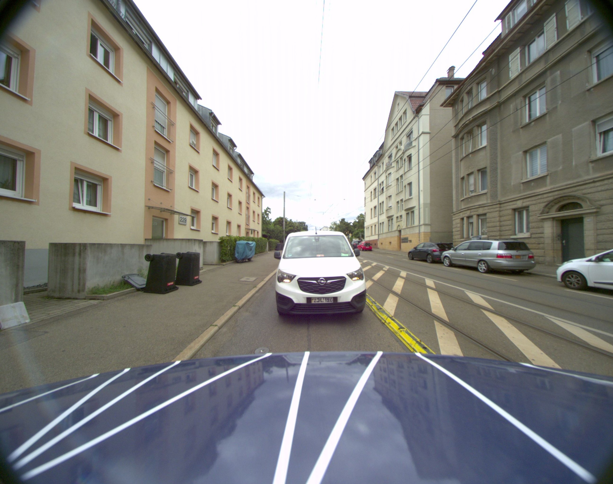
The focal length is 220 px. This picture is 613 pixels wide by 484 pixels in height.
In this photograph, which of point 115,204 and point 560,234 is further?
point 560,234

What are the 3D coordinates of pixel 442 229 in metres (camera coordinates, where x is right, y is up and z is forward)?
(14.05, 1.52, 22.36)

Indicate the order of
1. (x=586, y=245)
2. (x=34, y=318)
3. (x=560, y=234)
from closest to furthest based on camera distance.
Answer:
1. (x=34, y=318)
2. (x=586, y=245)
3. (x=560, y=234)

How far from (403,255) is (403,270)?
39.9 feet

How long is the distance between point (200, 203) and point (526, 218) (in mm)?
20171

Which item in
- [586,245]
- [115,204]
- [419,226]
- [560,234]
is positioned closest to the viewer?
[115,204]

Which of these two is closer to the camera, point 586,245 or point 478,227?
point 586,245

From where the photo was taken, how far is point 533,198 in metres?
11.9

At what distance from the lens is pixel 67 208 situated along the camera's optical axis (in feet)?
21.5

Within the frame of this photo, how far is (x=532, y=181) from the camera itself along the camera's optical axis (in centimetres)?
1196

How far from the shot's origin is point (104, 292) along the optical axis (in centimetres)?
527

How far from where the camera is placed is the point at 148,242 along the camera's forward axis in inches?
347

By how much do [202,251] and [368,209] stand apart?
3743cm

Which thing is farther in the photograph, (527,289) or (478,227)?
(478,227)

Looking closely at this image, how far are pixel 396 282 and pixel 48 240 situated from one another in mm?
11267

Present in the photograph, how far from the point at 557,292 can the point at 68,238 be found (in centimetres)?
1537

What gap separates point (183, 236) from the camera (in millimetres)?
12661

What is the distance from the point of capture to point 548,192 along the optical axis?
11138 millimetres

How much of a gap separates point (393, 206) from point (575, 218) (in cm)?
2041

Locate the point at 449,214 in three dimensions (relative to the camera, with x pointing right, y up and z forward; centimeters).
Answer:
(1479, 315, 2241)

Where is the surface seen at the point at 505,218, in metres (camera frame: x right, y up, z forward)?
(12.52, 1.63, 13.65)

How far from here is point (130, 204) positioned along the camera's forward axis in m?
8.88

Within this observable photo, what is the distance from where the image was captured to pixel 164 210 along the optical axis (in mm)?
10835
